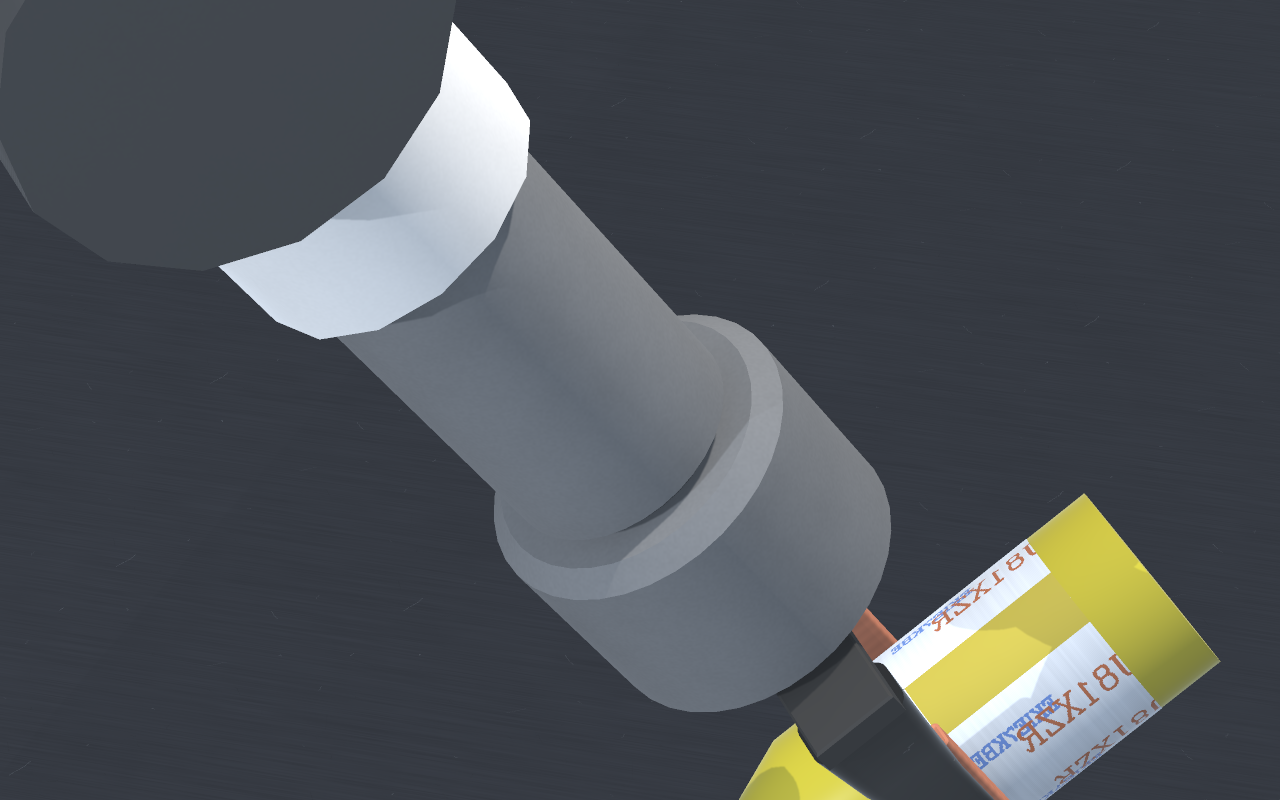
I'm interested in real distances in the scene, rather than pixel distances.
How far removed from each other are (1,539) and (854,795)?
134.0cm

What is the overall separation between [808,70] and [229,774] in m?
0.735

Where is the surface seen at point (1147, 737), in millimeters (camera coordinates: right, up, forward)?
(269, -179, 1848)

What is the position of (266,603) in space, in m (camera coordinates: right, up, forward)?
(-0.207, -0.113, 1.933)

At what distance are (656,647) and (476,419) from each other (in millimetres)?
65

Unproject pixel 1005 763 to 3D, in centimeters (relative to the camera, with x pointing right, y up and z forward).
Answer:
(7.3, -7.2, 69.6)

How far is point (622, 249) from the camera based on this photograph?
7.168ft

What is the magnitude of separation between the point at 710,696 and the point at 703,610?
0.027 meters

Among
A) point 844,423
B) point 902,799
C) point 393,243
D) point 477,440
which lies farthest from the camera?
point 844,423

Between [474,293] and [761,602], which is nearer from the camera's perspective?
[474,293]

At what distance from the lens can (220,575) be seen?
195.1 centimetres

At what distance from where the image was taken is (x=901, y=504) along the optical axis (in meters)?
1.995

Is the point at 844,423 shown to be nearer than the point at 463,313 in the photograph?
No

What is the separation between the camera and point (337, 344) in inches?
83.14

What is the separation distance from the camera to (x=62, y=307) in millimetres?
2142

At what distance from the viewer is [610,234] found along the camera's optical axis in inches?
86.50

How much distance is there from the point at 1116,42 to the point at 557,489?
1.803 m

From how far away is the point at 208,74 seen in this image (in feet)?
1.683

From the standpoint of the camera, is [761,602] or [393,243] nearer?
[393,243]

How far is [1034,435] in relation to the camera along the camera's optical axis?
80.39 inches

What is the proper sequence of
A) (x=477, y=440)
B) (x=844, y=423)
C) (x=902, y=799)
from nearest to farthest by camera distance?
(x=477, y=440)
(x=902, y=799)
(x=844, y=423)

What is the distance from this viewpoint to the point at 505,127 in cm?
57.1

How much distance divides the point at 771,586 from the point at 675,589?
1.9cm
